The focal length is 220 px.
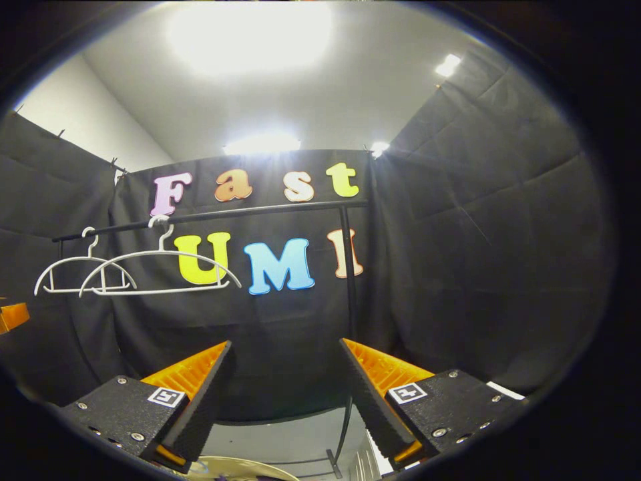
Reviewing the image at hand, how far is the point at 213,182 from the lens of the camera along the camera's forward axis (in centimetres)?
114.4

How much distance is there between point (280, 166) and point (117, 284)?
131.5cm

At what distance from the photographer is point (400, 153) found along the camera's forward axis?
1103 mm

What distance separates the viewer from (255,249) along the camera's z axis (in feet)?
3.524

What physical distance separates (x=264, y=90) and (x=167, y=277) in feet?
7.343

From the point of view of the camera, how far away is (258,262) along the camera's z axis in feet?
3.464

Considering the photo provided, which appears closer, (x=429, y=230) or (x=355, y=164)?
(x=429, y=230)

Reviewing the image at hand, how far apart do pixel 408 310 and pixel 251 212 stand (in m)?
0.905

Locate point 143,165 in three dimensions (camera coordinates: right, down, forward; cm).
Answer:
(-237.7, -124.0, 203.1)

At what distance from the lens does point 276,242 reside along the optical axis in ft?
3.665

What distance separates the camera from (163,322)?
0.805m

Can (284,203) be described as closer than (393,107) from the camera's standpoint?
Yes

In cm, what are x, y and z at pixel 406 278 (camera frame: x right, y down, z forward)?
(44.2, 21.0, 101.3)

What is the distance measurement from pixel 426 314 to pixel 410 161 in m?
0.866

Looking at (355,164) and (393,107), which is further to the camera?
(393,107)

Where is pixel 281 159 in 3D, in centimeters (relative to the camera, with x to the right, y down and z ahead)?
(-24.1, -61.4, 131.3)

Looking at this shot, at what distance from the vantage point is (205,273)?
0.959m

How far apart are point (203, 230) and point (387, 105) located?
8.426 feet

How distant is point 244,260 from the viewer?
1.045m

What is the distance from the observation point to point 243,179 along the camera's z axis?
1.198 metres

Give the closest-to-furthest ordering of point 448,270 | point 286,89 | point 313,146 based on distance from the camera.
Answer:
point 448,270 < point 286,89 < point 313,146

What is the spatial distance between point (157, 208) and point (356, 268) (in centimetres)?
123.4

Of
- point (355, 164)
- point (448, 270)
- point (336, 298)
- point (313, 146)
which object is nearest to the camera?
point (448, 270)
